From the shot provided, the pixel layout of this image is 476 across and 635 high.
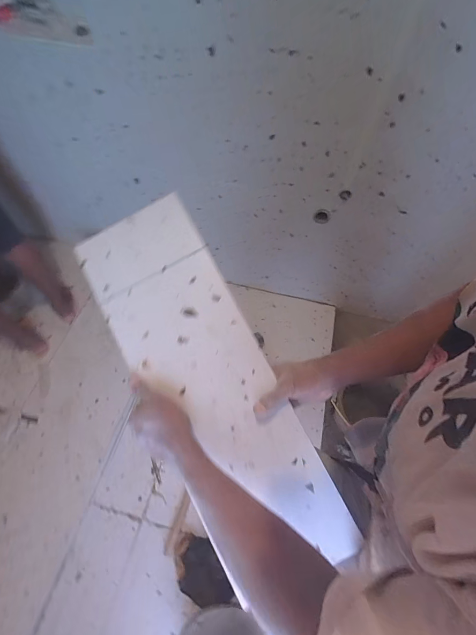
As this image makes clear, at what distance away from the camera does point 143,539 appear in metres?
1.057

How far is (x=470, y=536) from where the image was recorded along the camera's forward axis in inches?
4.60

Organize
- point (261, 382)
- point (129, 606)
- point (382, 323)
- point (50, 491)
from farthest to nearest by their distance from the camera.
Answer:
point (382, 323), point (50, 491), point (129, 606), point (261, 382)

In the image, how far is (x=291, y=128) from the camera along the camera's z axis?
87.0 centimetres

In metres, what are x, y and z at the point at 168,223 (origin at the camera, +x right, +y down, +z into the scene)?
(-0.112, -0.152, 0.490)

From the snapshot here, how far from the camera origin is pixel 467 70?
0.686 m

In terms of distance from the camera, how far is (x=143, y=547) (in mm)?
1047

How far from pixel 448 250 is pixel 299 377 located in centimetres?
99.4

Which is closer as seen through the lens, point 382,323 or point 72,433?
point 72,433

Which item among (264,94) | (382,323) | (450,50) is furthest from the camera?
(382,323)

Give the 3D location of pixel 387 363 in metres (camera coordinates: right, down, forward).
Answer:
(0.207, 0.064, 0.421)

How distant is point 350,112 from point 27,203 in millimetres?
1226

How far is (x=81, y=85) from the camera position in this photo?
87.4 centimetres

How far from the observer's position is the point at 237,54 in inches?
31.23

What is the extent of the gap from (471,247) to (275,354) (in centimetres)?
83.5

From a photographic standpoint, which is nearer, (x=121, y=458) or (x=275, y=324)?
(x=121, y=458)

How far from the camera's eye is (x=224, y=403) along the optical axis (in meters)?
0.453

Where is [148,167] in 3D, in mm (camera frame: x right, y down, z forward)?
(-329, -549, 1112)

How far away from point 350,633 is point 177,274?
1.396ft

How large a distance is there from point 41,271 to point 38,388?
51.3 cm

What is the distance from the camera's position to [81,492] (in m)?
1.093

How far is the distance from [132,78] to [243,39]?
31.6cm

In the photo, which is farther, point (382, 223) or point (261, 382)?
point (382, 223)
